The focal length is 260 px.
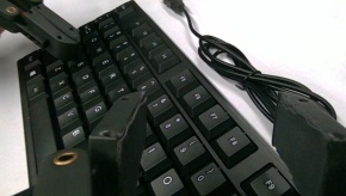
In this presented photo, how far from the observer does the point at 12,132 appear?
0.213 meters

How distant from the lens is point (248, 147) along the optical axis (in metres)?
0.133

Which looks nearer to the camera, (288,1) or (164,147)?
(164,147)

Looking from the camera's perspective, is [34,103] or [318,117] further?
[34,103]

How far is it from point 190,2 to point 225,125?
171 mm

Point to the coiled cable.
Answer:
(254,75)

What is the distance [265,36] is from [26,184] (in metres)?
0.208

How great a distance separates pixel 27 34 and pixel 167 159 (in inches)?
5.54

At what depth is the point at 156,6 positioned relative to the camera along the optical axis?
0.282 meters

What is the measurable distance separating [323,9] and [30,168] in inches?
10.04

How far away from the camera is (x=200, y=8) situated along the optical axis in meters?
0.259

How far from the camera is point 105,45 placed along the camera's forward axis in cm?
22.6

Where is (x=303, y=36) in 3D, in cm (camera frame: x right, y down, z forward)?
(10.4, -4.9, 20.1)

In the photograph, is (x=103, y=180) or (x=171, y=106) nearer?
(x=103, y=180)

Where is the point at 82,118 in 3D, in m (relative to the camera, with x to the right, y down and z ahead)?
(-0.062, 0.014, 0.182)

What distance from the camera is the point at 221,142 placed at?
137mm

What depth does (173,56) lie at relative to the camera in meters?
0.190

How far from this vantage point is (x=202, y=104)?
15.7 cm
